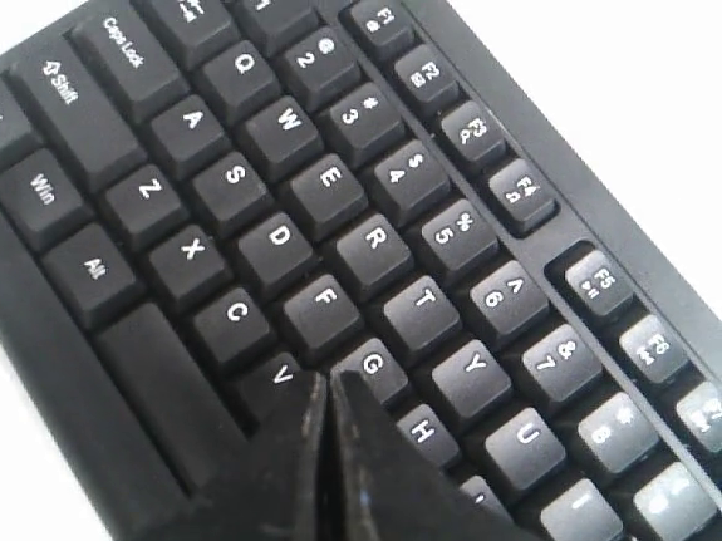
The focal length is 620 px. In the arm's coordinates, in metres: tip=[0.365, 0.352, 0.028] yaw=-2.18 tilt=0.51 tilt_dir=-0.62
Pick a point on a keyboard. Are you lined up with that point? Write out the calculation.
Keyboard: at (296, 190)
Spot straight below the gripper: (323, 437)
Error right in the image: about -0.008 m
Error up in the image: about 0.058 m
Image right, in the arm's axes = (cos(yaw), sin(yaw)) = (cos(-2.18), sin(-2.18)) = (-0.572, -0.820)
Image up, in the arm's axes = (-sin(yaw), cos(yaw)) = (0.820, -0.572)
Move = error right * image right + error up * image up = -0.008 * (-0.572, -0.820) + 0.058 * (0.820, -0.572) = (0.052, -0.027) m
Goal = tip + move = (0.365, 0.352) + (0.052, -0.027) = (0.417, 0.325) m
Distance to move = sqrt(0.052^2 + (-0.027)^2) = 0.059 m
Lined up (within 0.02 m)? 0.059 >= 0.02, so no
